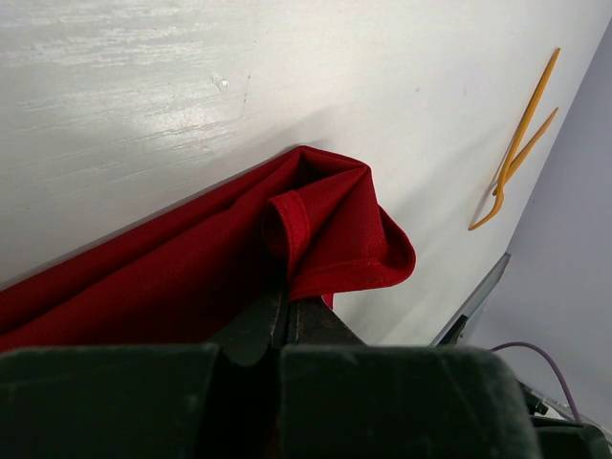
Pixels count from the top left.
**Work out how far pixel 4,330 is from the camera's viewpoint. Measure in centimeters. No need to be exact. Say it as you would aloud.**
Eight centimetres

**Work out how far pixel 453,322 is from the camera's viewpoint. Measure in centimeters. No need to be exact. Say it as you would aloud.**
Fifty-nine centimetres

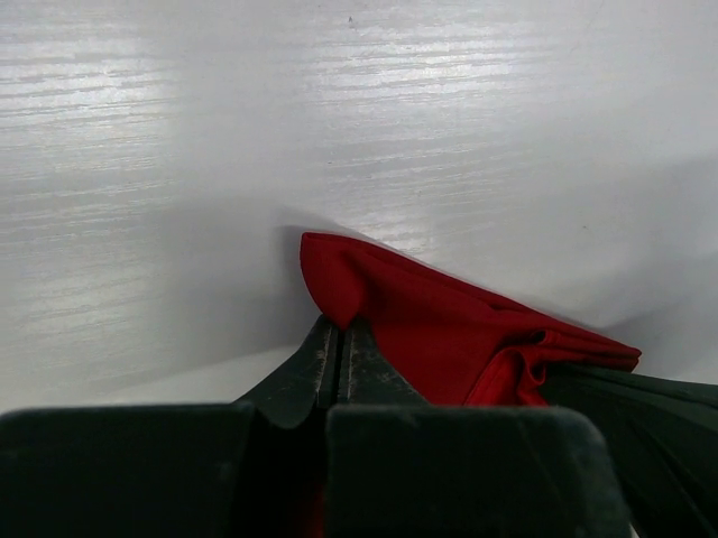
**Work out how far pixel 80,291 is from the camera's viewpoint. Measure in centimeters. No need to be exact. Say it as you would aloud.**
Twelve centimetres

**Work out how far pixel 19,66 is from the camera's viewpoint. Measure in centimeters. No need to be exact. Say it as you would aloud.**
Ten centimetres

